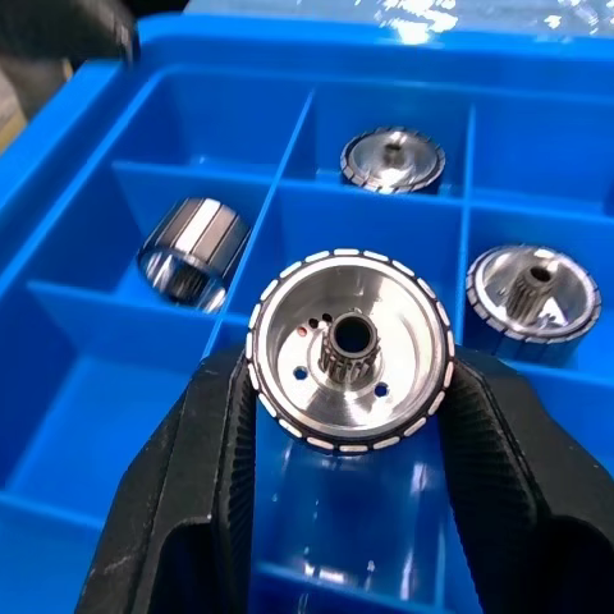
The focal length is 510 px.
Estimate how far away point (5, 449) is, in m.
0.130
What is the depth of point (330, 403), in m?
0.090
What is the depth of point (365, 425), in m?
0.086
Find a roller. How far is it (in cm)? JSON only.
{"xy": [351, 349], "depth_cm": 9.5}
